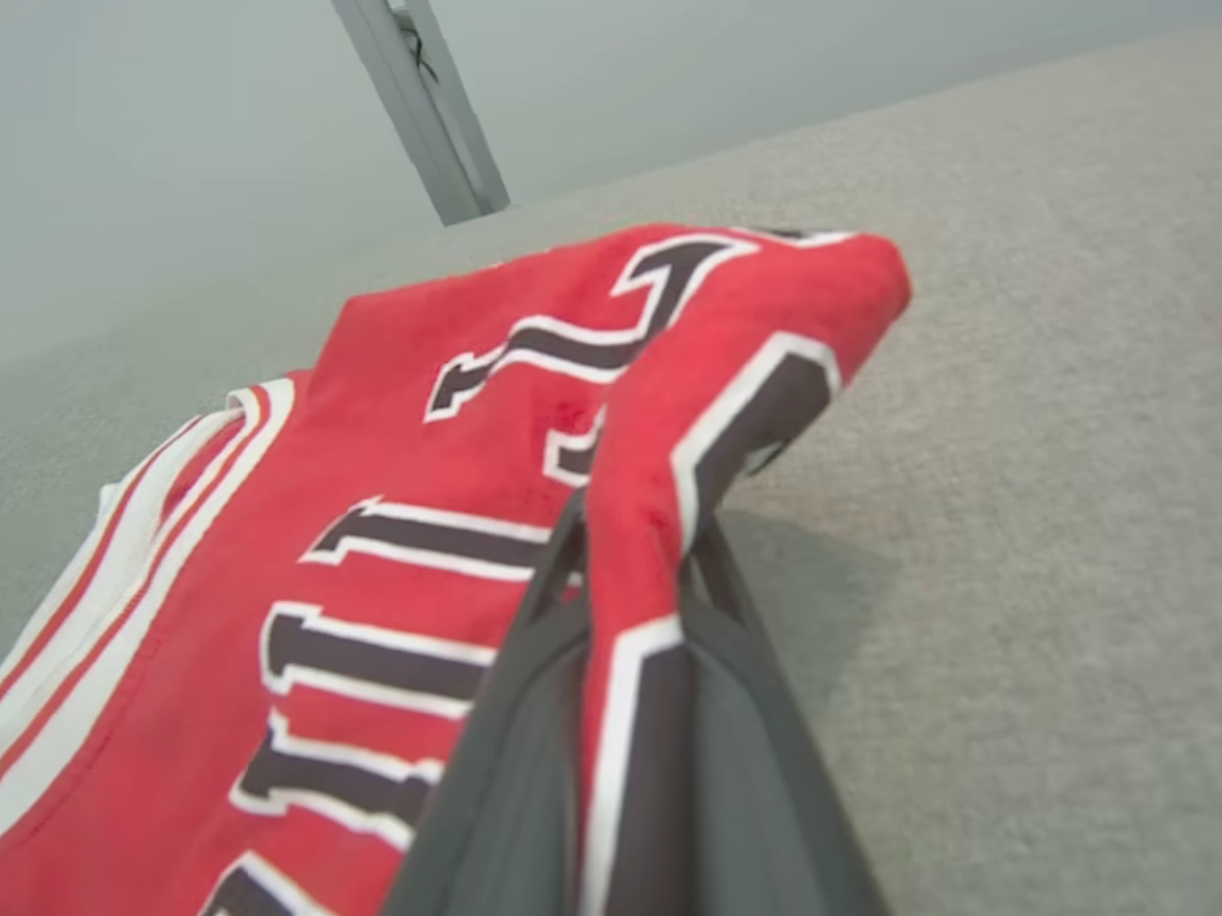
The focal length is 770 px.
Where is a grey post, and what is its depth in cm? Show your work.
Location: (400, 63)
Endpoints: (370, 74), (443, 39)
Apparent size = sqrt((443 - 370)^2 + (74 - 39)^2) = 81 px
Actual size: about 6.5 cm
Depth = focal length * actual size / apparent size = 770 * 6.5 / 81 = 61.8 cm
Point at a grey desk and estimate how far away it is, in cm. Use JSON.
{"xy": [1132, 618], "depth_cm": 14.0}
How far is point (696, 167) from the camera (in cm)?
34.9
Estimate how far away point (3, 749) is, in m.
0.173
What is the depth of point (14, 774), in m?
0.165
